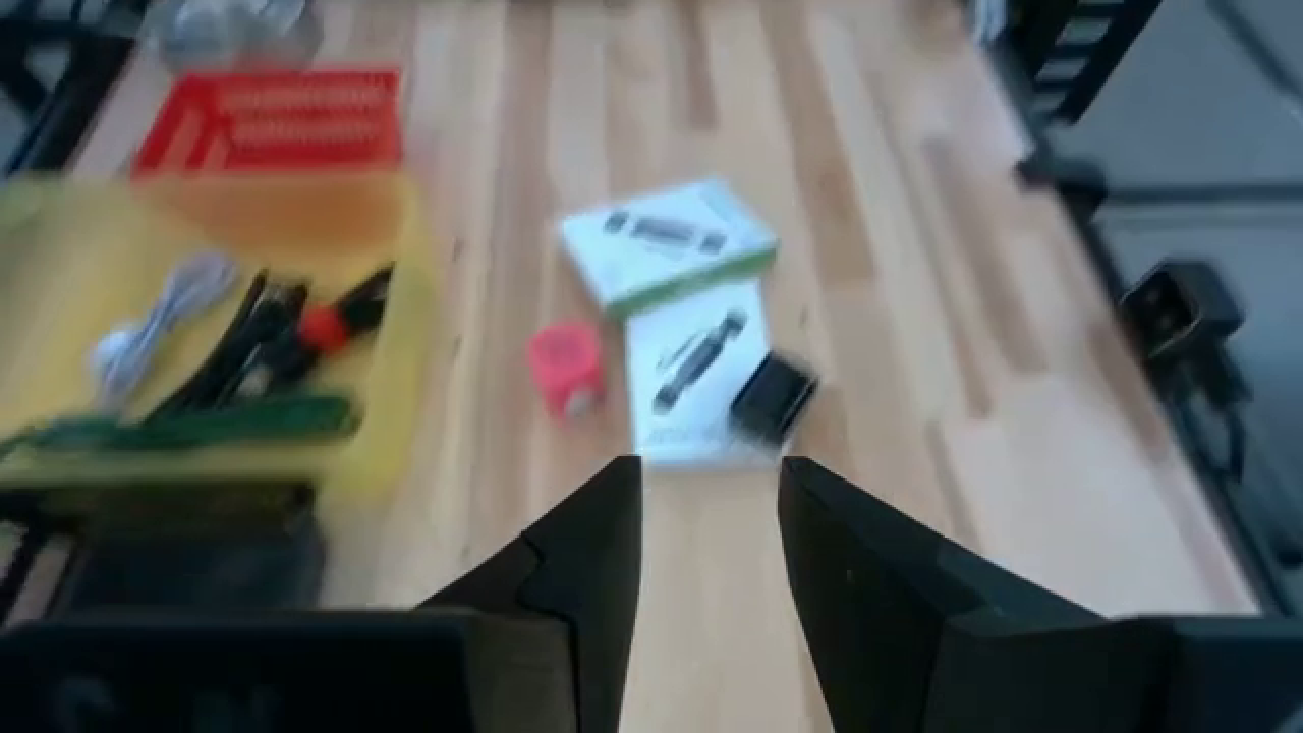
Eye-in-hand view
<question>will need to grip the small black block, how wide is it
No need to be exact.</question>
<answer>3 cm.</answer>
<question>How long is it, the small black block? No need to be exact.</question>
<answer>4 cm.</answer>
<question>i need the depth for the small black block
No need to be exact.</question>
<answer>33 cm.</answer>
